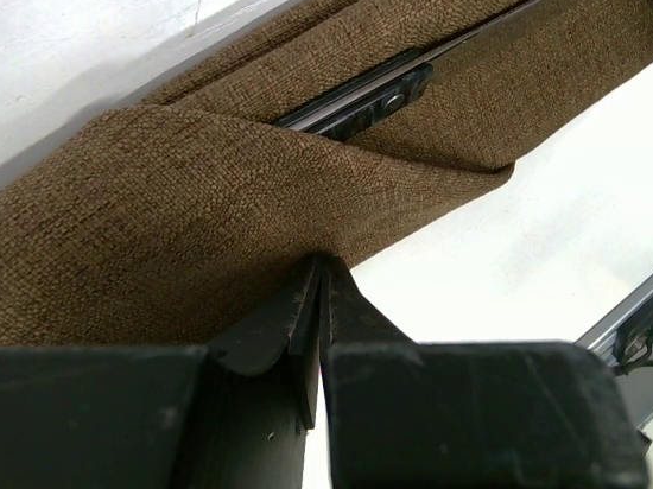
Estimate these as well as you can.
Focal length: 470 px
**my fingertips and the cloth @ <169, 216>: how far apart in centimetres? Answer in JSON.**
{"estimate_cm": 6.0}

